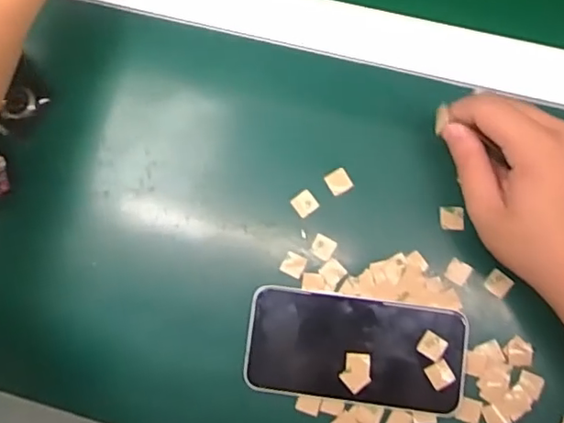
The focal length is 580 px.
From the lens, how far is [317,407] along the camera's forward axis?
400 mm

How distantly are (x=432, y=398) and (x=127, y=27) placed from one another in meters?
0.366

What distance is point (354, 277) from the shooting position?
408mm

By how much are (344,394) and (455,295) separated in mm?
102

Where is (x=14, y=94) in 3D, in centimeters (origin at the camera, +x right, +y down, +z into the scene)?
(-19.5, -8.5, 42.4)

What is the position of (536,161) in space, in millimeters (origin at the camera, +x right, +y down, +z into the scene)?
(139, -27, 316)

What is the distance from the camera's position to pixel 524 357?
394mm

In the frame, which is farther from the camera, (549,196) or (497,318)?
(497,318)

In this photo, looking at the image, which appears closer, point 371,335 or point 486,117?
point 486,117

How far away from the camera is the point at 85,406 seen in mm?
413

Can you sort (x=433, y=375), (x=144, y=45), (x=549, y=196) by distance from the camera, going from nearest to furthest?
(x=549, y=196), (x=433, y=375), (x=144, y=45)

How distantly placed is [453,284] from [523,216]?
0.091 meters

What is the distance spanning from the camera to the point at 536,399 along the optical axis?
39.1 cm

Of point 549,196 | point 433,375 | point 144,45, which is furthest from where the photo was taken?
point 144,45

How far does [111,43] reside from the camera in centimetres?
46.9

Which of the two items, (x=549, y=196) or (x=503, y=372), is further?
(x=503, y=372)

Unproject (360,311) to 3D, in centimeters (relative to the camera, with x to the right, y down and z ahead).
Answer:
(5.4, 6.8, 39.4)

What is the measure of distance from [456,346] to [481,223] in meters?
0.096

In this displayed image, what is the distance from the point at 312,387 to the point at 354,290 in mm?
72

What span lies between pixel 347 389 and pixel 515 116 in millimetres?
205

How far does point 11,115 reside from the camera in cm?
42.3

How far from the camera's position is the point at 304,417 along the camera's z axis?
1.328 feet

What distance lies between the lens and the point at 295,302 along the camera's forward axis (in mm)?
397
